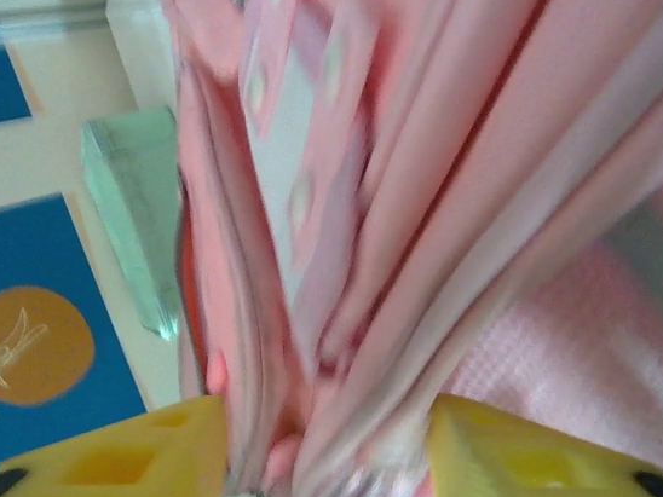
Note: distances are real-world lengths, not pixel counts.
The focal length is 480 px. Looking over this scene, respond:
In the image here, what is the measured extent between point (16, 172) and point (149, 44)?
283mm

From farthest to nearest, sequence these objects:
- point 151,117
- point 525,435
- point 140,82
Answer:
point 140,82, point 151,117, point 525,435

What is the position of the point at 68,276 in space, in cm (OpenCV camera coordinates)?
(-37.3, 4.0, 65.9)

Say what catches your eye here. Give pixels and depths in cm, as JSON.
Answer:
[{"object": "mint-green box", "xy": [136, 207], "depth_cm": 49.3}]

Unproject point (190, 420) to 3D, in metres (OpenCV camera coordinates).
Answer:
(-0.024, 0.029, 0.078)

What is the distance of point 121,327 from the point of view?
69.3 cm

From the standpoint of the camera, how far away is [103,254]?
0.68m

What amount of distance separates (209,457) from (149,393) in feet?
2.30

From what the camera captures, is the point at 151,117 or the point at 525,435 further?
the point at 151,117

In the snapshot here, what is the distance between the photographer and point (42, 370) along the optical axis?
641 millimetres

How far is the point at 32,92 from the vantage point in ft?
2.09

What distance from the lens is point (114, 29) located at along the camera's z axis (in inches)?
24.69

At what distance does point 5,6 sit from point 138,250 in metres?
0.40

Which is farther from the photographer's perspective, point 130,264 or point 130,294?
point 130,294

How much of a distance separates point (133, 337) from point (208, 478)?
0.68 m

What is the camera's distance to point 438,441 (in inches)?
3.41

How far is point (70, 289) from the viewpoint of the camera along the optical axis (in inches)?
26.00

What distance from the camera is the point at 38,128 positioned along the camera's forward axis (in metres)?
0.64
